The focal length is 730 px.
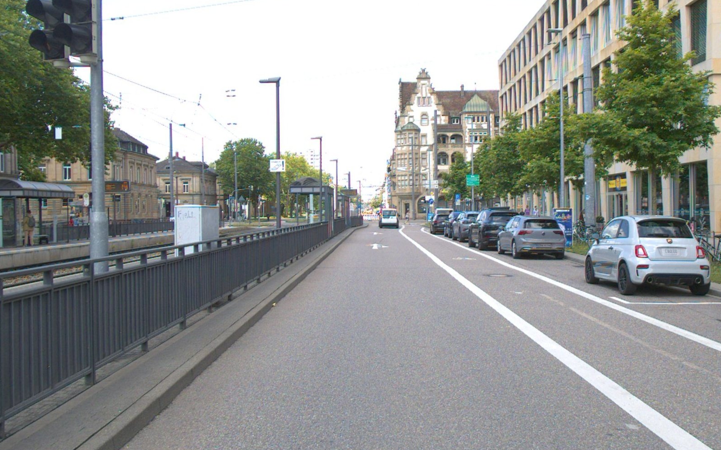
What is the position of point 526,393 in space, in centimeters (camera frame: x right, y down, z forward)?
(142, 137, 622)

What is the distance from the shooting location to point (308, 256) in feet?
76.9

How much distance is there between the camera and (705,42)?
33.4m

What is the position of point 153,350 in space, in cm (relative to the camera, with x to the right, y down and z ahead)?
(-210, 121, 761)

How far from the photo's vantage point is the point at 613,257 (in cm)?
1465

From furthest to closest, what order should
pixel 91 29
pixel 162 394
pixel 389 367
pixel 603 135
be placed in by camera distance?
pixel 603 135, pixel 389 367, pixel 91 29, pixel 162 394

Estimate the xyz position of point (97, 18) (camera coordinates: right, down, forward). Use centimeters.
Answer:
(-231, -173, 656)

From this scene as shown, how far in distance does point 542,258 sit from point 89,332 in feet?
69.9

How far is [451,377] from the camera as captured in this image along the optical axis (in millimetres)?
6889

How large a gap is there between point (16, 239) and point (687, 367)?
1383 inches

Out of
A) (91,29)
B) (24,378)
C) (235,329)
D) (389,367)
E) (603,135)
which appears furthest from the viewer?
(603,135)

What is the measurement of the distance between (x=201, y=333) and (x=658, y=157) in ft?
62.0

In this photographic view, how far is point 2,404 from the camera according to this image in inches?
177

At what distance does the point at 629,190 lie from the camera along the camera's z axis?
4416 cm

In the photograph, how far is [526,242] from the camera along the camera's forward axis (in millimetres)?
24698

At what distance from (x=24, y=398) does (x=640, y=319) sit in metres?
8.63

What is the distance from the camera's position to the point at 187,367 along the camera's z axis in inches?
269

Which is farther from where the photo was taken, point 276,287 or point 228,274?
point 276,287

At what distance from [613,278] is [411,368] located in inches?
353

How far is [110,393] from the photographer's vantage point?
231 inches

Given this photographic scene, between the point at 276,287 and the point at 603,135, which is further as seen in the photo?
the point at 603,135

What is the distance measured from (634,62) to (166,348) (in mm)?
20650

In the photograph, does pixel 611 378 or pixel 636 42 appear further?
pixel 636 42
